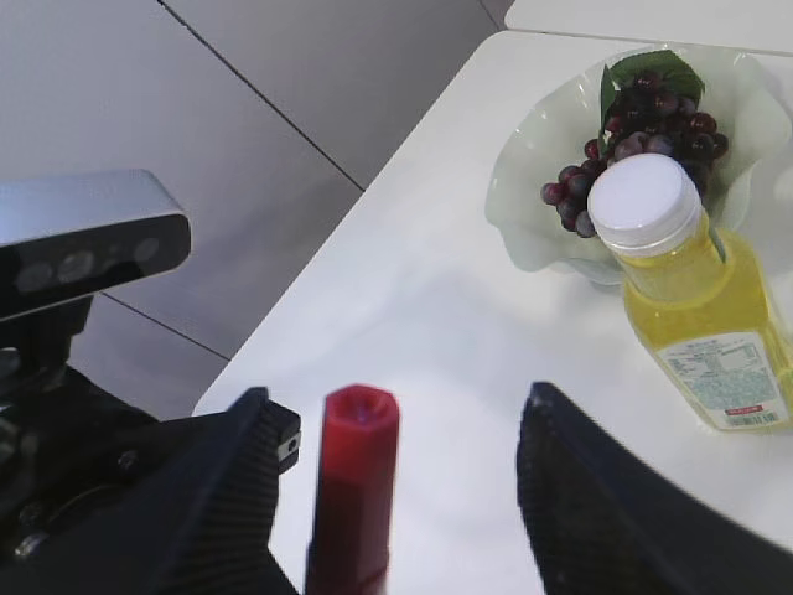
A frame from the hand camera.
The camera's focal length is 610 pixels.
Query: How deep is the yellow bottle relative to the fingertips, in the gripper's pointing direction, in mm?
Result: Close to 141 mm.
Query: The yellow bottle is to the right of the end effector, true?
Result: Yes.
